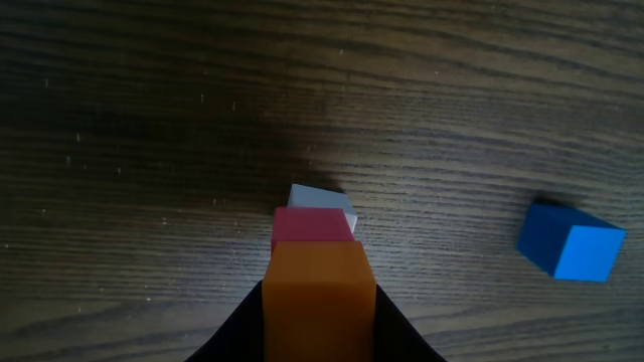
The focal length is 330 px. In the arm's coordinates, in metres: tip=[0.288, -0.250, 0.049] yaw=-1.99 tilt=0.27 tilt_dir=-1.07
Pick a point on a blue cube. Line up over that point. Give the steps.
Blue cube: pixel (571, 239)
Spot straight below the gripper: (315, 302)
Gap right in the picture ≈ 0.112 m
Gap up in the picture ≈ -0.001 m
Picture right, in the arm's axes = (cos(yaw), sin(yaw)) = (cos(-1.99), sin(-1.99)) = (-0.407, -0.913)
Picture up, in the arm's axes = (-sin(yaw), cos(yaw)) = (0.913, -0.407)
Move = gap right × picture right + gap up × picture up = 0.112 × (-0.407, -0.913) + (-0.001) × (0.913, -0.407) = (-0.046, -0.102) m
Target = tip + move = (0.288, -0.250) + (-0.046, -0.102) = (0.242, -0.352) m
Length of the move = √((-0.046)² + (-0.102)²) = 0.112 m
Lined up before moving (within 0.02 m)? 0.112 ≥ 0.02, so no
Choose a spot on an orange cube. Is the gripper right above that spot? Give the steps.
Orange cube: pixel (319, 292)
Spot straight below the gripper: (315, 302)
Gap right in the picture ≈ 0.000 m
Gap up in the picture ≈ 0.013 m
Picture right, in the arm's axes = (cos(yaw), sin(yaw)) = (cos(-1.99), sin(-1.99)) = (-0.407, -0.913)
Picture up, in the arm's axes = (-sin(yaw), cos(yaw)) = (0.913, -0.407)
Move = gap right × picture right + gap up × picture up = 0.000 × (-0.407, -0.913) + 0.013 × (0.913, -0.407) = (0.012, -0.005) m
Target = tip + move = (0.288, -0.250) + (0.012, -0.005) = (0.300, -0.255) m
Length of the move = √(0.012² + (-0.005)²) = 0.013 m
Lined up (within 0.02 m)? 0.013 < 0.02, so yes
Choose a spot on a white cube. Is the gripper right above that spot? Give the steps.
White cube: pixel (324, 197)
Spot straight below the gripper: (315, 302)
Gap right in the picture ≈ 0.009 m
Gap up in the picture ≈ 0.015 m
Picture right, in the arm's axes = (cos(yaw), sin(yaw)) = (cos(-1.99), sin(-1.99)) = (-0.407, -0.913)
Picture up, in the arm's axes = (-sin(yaw), cos(yaw)) = (0.913, -0.407)
Move = gap right × picture right + gap up × picture up = 0.009 × (-0.407, -0.913) + 0.015 × (0.913, -0.407) = (0.010, -0.014) m
Target = tip + move = (0.288, -0.250) + (0.010, -0.014) = (0.298, -0.264) m
Length of the move = √(0.010² + (-0.014)²) = 0.017 m
Lined up (within 0.02 m)? 0.017 < 0.02, so yes
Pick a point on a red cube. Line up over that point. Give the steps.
Red cube: pixel (312, 225)
Spot straight below the gripper: (315, 302)
Gap right in the picture ≈ 0.001 m
Gap up in the picture ≈ 0.016 m
Picture right, in the arm's axes = (cos(yaw), sin(yaw)) = (cos(-1.99), sin(-1.99)) = (-0.407, -0.913)
Picture up, in the arm's axes = (-sin(yaw), cos(yaw)) = (0.913, -0.407)
Move = gap right × picture right + gap up × picture up = 0.001 × (-0.407, -0.913) + 0.016 × (0.913, -0.407) = (0.014, -0.007) m
Target = tip + move = (0.288, -0.250) + (0.014, -0.007) = (0.302, -0.257) m
Length of the move = √(0.014² + (-0.007)²) = 0.016 m
Lined up before moving (within 0.02 m)? 0.016 < 0.02, so yes
